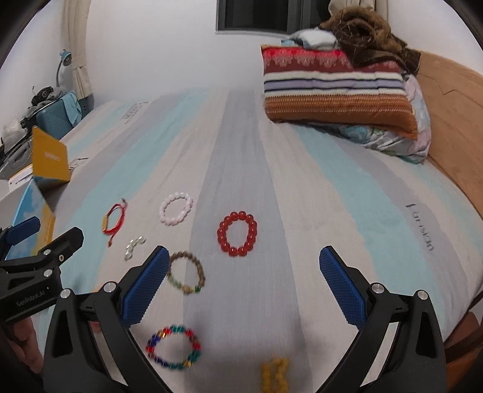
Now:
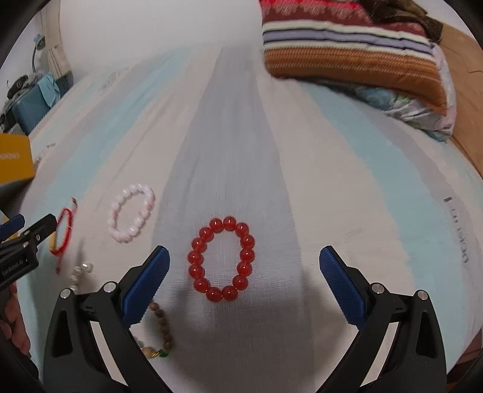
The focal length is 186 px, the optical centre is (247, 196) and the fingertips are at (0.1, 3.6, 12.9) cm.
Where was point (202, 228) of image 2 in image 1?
[225, 217]
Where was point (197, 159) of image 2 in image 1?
[219, 179]
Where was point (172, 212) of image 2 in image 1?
[206, 208]
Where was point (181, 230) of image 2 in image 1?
[212, 218]
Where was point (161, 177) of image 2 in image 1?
[196, 189]
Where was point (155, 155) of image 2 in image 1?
[189, 175]
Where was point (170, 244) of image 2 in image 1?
[205, 226]
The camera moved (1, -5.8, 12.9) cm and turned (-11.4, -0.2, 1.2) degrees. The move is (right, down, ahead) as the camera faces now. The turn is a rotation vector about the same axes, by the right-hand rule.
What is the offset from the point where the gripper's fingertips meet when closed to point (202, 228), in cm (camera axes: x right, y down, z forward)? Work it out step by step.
Match in image 1: (225, 217)
Lens distortion: small
Without the rotation = (225, 217) rotated by (11.4, 0.2, -1.2) degrees = (226, 180)
Shift in y = 180 - 228 = -48 px
Pixels from centre = 180 - 196 = -16 px
Depth = (focal length * move down - pixels from centre * move ahead) / shift = (186 * (-5.8) - (-16) * 12.9) / (-48) = (-1078.8 - (-206.4)) / (-48) = -872.4 / (-48) = 18.2 cm
Right of the camera = (x - centre x) * depth / focal length = (202 - 247) * 18.2 / 186 = -4.4 cm
Down from the camera = (y - centre y) * depth / focal length = (228 - 196) * 18.2 / 186 = 3.1 cm
Offset = (right, down, depth) - fingertips = (-4.4, 3.1, 18.2) - (0.1, 3.6, 12.9) = (-4.5, -0.5, 5.3) cm
Between the fingers? no
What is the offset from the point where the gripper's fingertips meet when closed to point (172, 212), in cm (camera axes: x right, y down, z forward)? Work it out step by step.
Match in image 1: (206, 208)
Lens distortion: small
Without the rotation = (206, 208) rotated by (11.4, 0.2, -1.2) degrees = (206, 172)
Shift in y = 172 - 212 = -40 px
Pixels from centre = 172 - 196 = -24 px
Depth = (focal length * move down - pixels from centre * move ahead) / shift = (186 * (-5.8) - (-24) * 12.9) / (-40) = (-1078.8 - (-309.6)) / (-40) = -769.2 / (-40) = 19.2 cm
Right of the camera ≈ -8.1 cm
Down from the camera ≈ 1.7 cm
Offset = (right, down, depth) - fingertips = (-8.1, 1.7, 19.2) - (0.1, 3.6, 12.9) = (-8.2, -1.9, 6.3) cm
Between the fingers? no
